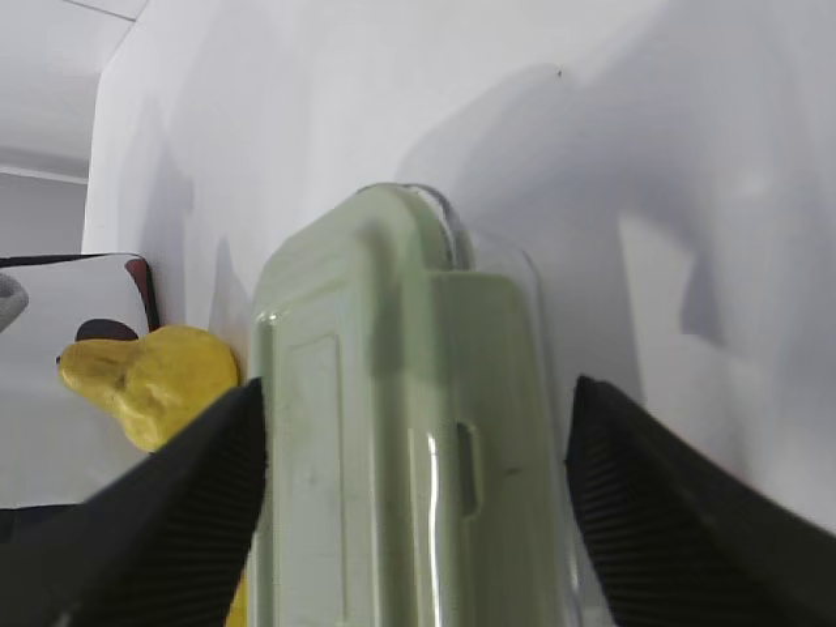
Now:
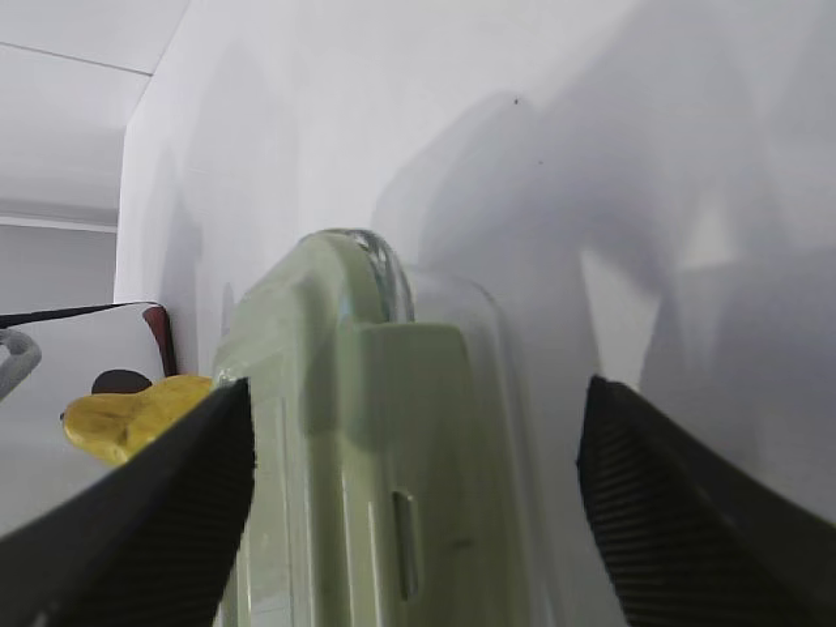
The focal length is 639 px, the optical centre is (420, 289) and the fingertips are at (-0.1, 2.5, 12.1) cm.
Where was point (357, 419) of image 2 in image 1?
[425, 358]
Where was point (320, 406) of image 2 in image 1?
[387, 348]
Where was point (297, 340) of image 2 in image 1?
[361, 283]
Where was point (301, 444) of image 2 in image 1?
[365, 386]
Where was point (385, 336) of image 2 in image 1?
[452, 282]
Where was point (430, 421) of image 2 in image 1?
[489, 361]
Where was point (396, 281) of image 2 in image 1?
[458, 233]
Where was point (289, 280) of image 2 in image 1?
[347, 227]
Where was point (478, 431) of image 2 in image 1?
[528, 373]
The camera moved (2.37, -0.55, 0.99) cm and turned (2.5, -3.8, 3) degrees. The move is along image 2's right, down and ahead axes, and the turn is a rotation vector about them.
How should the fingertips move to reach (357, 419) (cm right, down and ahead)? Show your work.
In image 1: (425, 358)
Lens distortion: small
Without the rotation = (425, 358) rotated by (-2.5, 3.8, -3) degrees = (472, 385)
Disparity in x = 472 - 357 = 115 px
Pixels from centre = 472 - 420 = 52 px
Depth = (focal length · move right - pixels from centre · move ahead) / disparity = (639 · 2.37 - 52 · 0.99) / 115 = (1514.43 - 51.48) / 115 = 1462.95 / 115 = 12.7 cm
Right of the camera = (x - centre x) · depth / focal length = (357 - 420) · 12.7 / 639 = -1.3 cm
Down from the camera = (y - centre y) · depth / focal length = (419 - 289) · 12.7 / 639 = 2.6 cm
From the fingertips = (right, down, depth) - fingertips = (-1.3, 2.6, 12.7) - (-0.1, 2.5, 12.1) = (-1.2, 0.1, 0.6) cm
Would the fingertips close on that exact spot? maybe
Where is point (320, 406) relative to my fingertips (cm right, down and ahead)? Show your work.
In image 1: (387, 348)
Lens distortion: small
Without the rotation = (387, 348) rotated by (-2.5, 3.8, -3) degrees = (433, 377)
Disparity in x = 433 - 320 = 113 px
Pixels from centre = 433 - 420 = 13 px
Depth = (focal length · move right - pixels from centre · move ahead) / disparity = (639 · 2.37 - 13 · 0.99) / 113 = (1514.43 - 12.87) / 113 = 1501.56 / 113 = 13.3 cm
Right of the camera = (x - centre x) · depth / focal length = (320 - 420) · 13.3 / 639 = -2.1 cm
Down from the camera = (y - centre y) · depth / focal length = (406 - 289) · 13.3 / 639 = 2.4 cm
From the fingertips = (right, down, depth) - fingertips = (-2.1, 2.4, 13.3) - (-0.1, 2.5, 12.1) = (-2.0, -0.1, 1.2) cm
Would the fingertips close on that exact spot? maybe
